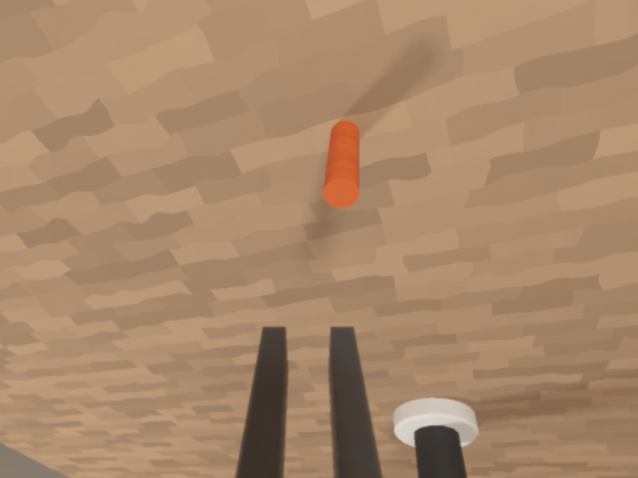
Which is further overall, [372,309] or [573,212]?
[372,309]

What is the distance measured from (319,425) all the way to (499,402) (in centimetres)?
21.5

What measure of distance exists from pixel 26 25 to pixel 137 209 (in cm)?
12.1

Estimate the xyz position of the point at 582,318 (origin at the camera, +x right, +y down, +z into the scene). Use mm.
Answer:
(209, 63, 314)

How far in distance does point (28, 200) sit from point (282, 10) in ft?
0.76

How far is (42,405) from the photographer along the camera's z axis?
523 millimetres

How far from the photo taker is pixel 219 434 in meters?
0.54

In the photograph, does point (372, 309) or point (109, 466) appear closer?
point (372, 309)

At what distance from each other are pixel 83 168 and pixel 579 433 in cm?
55.6

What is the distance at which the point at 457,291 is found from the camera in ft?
1.00

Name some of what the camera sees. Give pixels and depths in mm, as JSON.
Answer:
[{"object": "cylinder", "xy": [343, 166], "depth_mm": 182}]

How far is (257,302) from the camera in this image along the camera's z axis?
1.095ft

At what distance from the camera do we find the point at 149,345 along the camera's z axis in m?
0.40

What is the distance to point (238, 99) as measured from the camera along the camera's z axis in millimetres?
217

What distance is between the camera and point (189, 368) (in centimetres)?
42.0

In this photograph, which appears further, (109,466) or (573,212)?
(109,466)

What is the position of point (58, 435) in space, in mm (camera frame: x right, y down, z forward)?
(-417, 316, 596)

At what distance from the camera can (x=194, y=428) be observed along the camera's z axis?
52.7cm
